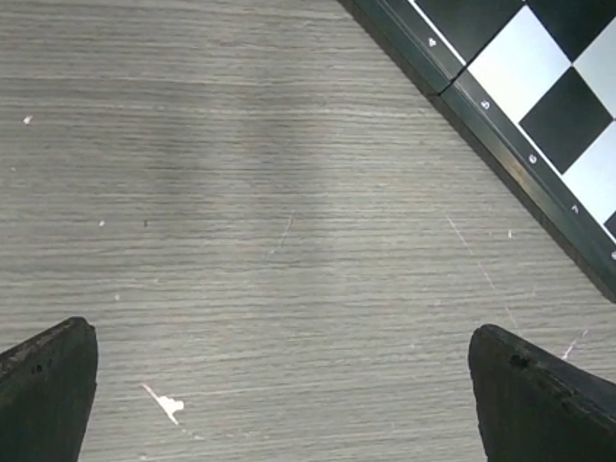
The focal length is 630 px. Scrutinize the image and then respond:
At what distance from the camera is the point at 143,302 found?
25.0cm

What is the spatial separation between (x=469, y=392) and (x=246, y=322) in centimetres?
11.5

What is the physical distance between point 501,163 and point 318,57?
85 millimetres

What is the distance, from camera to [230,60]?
0.778ft

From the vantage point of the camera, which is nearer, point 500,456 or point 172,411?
point 500,456

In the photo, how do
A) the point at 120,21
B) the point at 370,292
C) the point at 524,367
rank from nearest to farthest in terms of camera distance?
the point at 524,367 → the point at 120,21 → the point at 370,292

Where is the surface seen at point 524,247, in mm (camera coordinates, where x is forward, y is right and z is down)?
(287, 98, 7)

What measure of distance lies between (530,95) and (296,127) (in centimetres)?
9.3

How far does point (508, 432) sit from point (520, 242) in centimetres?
17.8

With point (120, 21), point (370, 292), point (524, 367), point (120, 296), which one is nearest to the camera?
point (524, 367)

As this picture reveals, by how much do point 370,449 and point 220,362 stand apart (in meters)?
0.086

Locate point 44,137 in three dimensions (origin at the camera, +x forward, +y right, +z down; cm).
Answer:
(22.7, -9.6, -3.4)

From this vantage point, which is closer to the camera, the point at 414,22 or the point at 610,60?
the point at 414,22

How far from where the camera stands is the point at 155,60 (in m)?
0.231

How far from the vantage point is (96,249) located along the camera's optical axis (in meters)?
0.241

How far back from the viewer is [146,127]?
0.772 feet

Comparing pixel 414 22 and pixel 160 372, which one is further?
pixel 160 372

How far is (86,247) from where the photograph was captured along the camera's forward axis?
24.0 centimetres

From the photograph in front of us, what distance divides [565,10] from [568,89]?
0.030 metres

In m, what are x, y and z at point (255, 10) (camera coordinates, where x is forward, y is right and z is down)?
(0.235, -0.020, -0.081)

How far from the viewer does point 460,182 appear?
0.891 ft

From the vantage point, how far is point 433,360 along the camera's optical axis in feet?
0.948

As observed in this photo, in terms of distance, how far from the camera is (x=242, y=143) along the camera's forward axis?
0.804 ft
